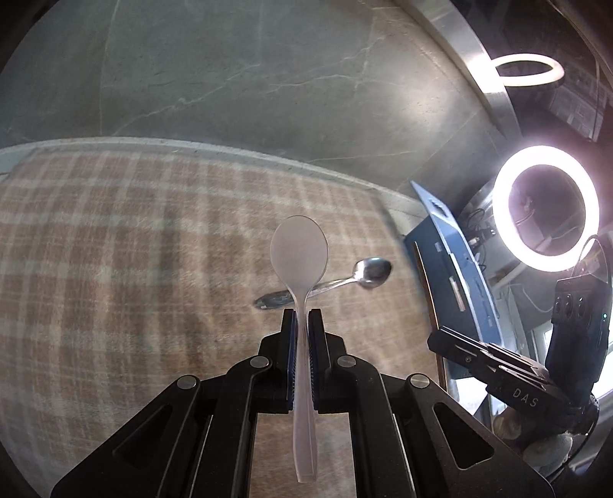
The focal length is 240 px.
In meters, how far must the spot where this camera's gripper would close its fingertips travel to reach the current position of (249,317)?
0.061

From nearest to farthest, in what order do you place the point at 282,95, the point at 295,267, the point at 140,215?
the point at 295,267
the point at 140,215
the point at 282,95

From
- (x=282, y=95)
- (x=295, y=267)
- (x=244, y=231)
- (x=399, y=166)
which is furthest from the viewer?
(x=399, y=166)

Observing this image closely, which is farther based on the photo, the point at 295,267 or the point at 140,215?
the point at 140,215

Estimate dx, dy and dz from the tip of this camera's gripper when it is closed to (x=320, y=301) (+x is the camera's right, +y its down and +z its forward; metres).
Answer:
(0.019, 0.009, 0.086)

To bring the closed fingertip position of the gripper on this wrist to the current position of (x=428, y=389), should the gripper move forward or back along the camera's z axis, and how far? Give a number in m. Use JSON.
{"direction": "back", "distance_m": 0.072}

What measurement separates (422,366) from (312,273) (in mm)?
213

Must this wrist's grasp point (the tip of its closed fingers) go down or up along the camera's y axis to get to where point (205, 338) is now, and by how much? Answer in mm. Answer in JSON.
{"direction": "down", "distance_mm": 25}

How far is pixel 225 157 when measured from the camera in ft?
1.064

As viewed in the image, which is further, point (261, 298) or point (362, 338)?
point (362, 338)

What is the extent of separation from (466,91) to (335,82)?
0.911 feet

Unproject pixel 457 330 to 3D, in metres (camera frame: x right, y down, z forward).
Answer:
(0.222, 0.107, 0.268)

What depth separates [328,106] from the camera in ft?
0.998

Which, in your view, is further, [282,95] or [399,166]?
[399,166]

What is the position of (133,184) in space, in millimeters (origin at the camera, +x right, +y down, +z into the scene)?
(-163, -69, 179)

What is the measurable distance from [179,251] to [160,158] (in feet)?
0.412

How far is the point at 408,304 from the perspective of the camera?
279mm

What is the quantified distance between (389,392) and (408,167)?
1.724 feet

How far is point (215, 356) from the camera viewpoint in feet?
0.481

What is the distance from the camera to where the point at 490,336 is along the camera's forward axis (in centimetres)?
32.9

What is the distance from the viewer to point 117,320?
0.400 ft

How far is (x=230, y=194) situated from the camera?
0.760 ft

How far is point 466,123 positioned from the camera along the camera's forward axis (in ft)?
1.189

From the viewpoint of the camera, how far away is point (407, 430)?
5.1cm

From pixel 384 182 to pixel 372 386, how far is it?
51.7cm

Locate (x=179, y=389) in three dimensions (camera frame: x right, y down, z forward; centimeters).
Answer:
(-3.8, 4.3, 5.9)

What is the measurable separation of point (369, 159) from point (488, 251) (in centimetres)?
64.2
